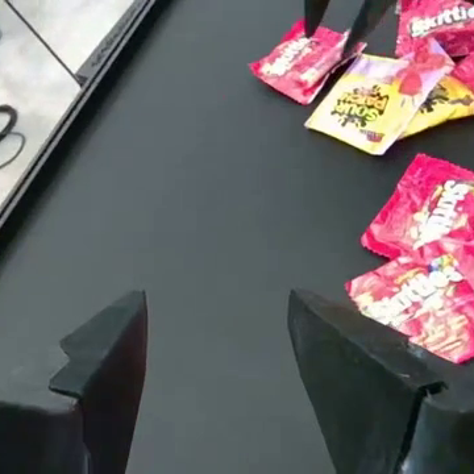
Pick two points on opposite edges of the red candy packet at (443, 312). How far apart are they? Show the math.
True size ≈ 6.9 cm
Opposite edges: (413, 252), (466, 358)
Size in the image = sqrt((466 - 413)^2 + (358 - 252)^2) = 119 px
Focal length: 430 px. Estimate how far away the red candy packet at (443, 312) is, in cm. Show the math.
Depth = focal length * true size / size in the image = 430 * 6.9 / 119 = 24.9 cm
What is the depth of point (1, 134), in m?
2.045
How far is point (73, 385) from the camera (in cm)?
6.1
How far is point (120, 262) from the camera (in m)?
0.368
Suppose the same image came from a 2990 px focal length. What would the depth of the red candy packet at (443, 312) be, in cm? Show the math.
Depth = focal length * true size / size in the image = 2990 * 6.9 / 119 = 173.4 cm
